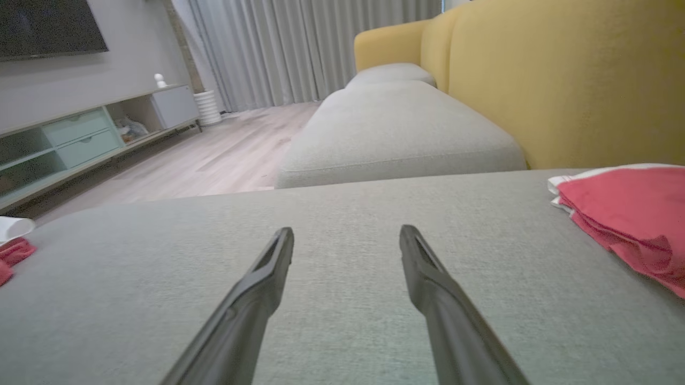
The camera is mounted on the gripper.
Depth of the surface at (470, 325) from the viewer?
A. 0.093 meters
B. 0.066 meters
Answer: B
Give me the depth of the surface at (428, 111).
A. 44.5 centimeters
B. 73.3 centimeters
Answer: B
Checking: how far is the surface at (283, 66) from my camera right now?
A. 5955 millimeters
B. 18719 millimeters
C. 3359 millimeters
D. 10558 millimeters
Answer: C
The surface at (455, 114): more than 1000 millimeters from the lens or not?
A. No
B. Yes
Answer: A
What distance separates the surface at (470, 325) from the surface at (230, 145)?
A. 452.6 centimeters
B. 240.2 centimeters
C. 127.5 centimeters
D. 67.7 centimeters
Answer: B
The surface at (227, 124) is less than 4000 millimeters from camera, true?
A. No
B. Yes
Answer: B
